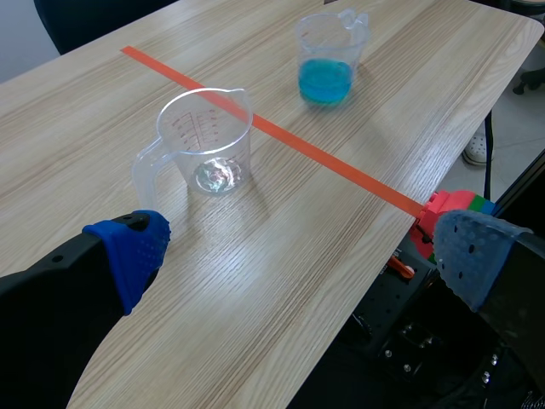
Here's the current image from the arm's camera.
Q: Pixel (x=266, y=54): how much farther than pixel (x=450, y=138), in mm? Just the number.
A: 119
Q: I need the actual distance from pixel (x=234, y=386) to pixel (x=67, y=248), not the on-screen one. Report lengths in mm. Just the number.
A: 229
Q: How far off is pixel (x=276, y=285) from whoever took this picture, in mm? Just the number.
A: 316
Q: nearer the camera? pixel (x=242, y=235) or pixel (x=67, y=248)
A: pixel (x=67, y=248)
Q: Pixel (x=234, y=386): more than 400 millimeters from the lens or not? (yes/no)
A: No
